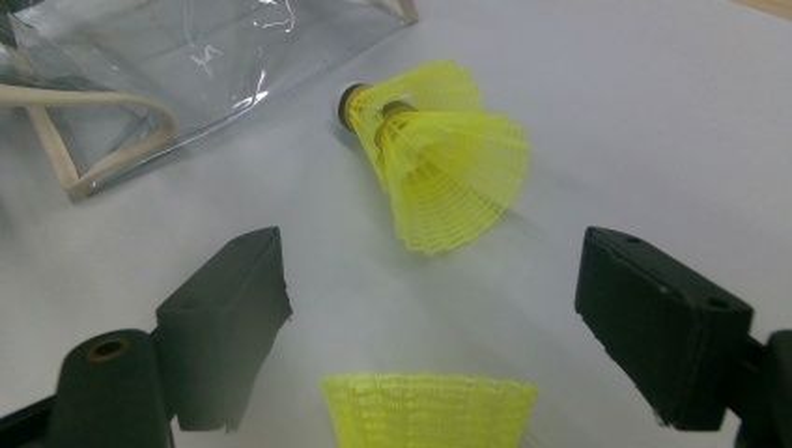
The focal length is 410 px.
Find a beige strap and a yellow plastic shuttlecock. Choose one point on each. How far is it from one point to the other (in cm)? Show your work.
Beige strap: at (23, 96), depth ≈ 16.4 cm
Yellow plastic shuttlecock: at (447, 150), depth ≈ 19.7 cm
Offset across the image ≈ 17.7 cm
Depth offset = 19.7 − 16.4 = 3.3 cm
Straight-line distance = √(offset across the image² + depth offset²) = √(17.7² + 3.3²) = 18.0 cm
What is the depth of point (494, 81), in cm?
24.7
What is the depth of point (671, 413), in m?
0.068
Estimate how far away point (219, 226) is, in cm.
20.8
